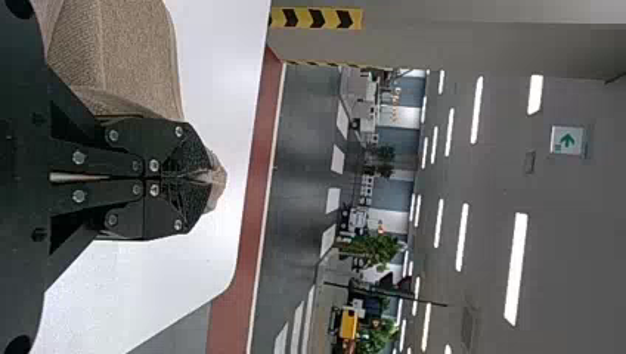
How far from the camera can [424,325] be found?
319.97 inches

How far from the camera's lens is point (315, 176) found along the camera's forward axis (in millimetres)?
5226

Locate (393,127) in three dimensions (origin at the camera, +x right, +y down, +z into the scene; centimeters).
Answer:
(330.2, -210.4, 1400.9)

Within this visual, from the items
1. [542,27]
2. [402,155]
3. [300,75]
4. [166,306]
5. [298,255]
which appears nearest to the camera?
[166,306]

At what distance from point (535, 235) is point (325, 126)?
344.4 cm

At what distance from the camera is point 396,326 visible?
11.81 meters

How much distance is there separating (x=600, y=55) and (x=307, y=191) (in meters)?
3.57

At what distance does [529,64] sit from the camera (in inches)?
93.97

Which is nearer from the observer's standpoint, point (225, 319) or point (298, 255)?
point (225, 319)

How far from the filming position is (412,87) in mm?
13326

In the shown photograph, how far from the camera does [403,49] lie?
240.3 cm

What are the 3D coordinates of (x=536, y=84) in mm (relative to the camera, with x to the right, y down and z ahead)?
(2522, -1049, 3661)

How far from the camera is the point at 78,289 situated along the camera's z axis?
0.961 feet

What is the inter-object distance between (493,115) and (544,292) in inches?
119.32

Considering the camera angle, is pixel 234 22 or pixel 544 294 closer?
pixel 234 22

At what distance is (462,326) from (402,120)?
10.13 meters

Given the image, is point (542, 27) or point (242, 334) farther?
point (242, 334)

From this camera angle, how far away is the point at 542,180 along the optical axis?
3.32 metres

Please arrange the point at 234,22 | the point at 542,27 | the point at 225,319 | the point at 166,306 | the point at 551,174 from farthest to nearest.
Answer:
the point at 551,174 > the point at 225,319 > the point at 542,27 > the point at 234,22 > the point at 166,306

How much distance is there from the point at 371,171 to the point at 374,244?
574.0 centimetres

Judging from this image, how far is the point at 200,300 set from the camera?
0.49m

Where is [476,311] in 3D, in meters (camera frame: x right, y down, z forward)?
(2.375, 2.049, 4.774)

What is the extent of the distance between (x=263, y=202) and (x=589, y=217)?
274.3cm
